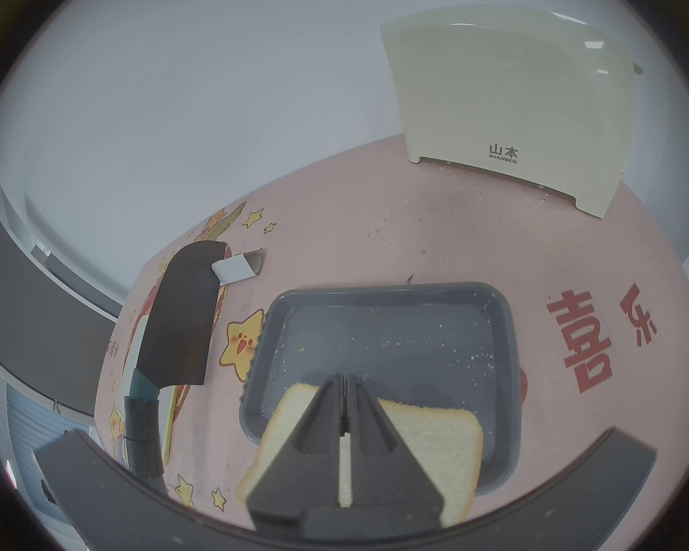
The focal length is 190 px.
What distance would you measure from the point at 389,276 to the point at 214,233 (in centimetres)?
33.2

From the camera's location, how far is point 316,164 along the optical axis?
30.8 cm

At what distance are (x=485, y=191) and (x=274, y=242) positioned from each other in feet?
0.737

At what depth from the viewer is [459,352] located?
9.2 cm

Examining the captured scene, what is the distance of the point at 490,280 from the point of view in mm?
107

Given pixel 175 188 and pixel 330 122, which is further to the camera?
pixel 175 188

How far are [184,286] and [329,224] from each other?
157 millimetres

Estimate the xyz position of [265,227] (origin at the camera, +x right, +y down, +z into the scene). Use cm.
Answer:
(-10.6, -6.5, 24.7)

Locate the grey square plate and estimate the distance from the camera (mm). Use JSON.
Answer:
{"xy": [504, 350], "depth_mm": 77}

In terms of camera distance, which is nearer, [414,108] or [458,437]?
[458,437]

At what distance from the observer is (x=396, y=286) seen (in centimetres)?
11.7

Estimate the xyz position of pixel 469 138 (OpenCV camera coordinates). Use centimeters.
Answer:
(11.4, -12.6, 13.7)

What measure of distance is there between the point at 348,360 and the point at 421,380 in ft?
0.143

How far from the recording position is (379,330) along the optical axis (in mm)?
116

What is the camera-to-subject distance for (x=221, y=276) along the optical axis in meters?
0.196

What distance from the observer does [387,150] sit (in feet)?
0.821

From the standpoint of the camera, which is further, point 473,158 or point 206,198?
point 206,198

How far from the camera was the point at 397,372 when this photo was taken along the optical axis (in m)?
0.098
